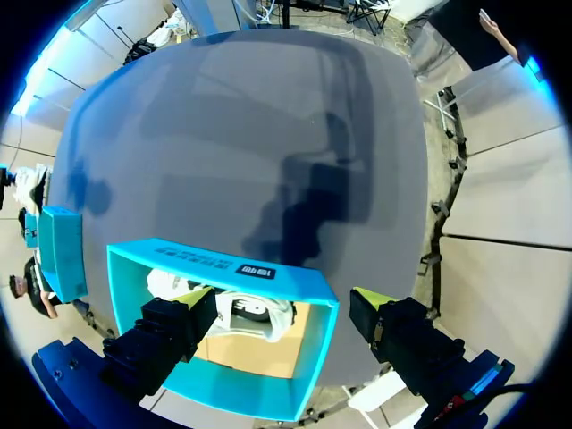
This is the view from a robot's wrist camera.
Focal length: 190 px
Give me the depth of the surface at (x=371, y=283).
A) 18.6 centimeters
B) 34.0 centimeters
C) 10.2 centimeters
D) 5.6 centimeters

B

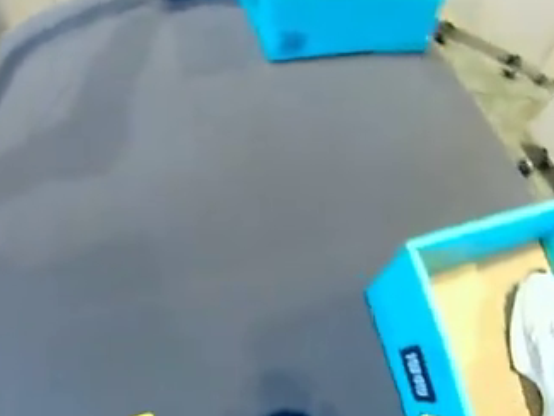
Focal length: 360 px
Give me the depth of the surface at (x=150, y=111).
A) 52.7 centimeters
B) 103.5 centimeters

A

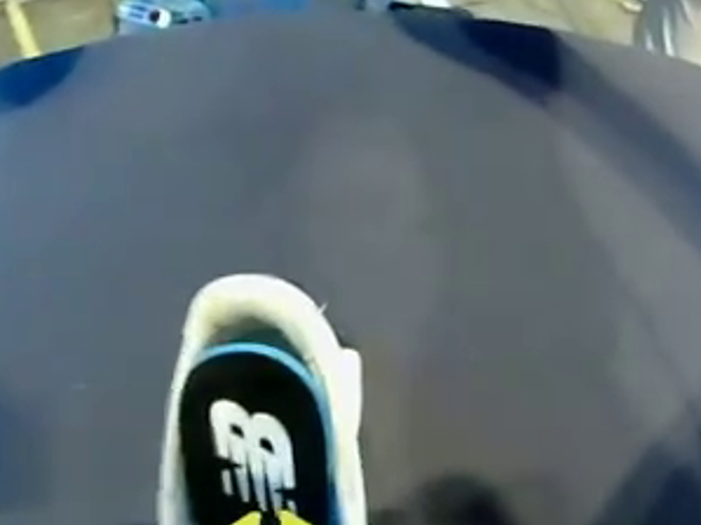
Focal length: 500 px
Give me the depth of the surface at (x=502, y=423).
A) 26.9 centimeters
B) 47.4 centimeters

A

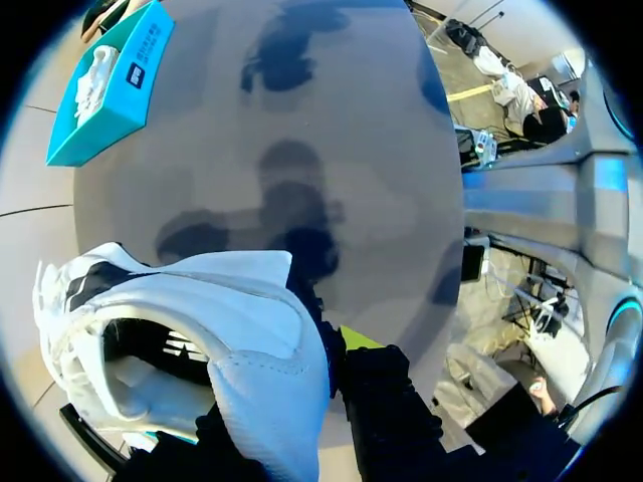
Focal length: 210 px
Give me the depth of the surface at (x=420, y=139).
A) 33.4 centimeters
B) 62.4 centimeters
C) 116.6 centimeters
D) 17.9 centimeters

A

